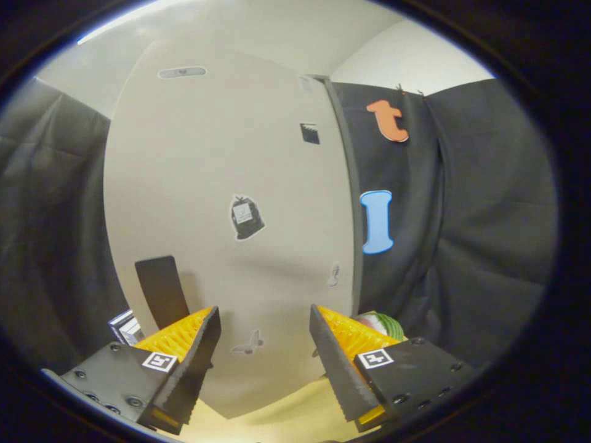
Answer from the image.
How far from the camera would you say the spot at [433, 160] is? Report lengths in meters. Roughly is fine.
I'd estimate 0.81m.
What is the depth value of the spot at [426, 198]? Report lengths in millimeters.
It's about 845mm away.
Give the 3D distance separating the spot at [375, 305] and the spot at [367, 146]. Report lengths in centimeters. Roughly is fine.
~91cm
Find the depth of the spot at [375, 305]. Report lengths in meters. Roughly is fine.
Roughly 0.94m.
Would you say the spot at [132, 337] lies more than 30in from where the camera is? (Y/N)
N.
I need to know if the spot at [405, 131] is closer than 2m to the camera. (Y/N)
Y.
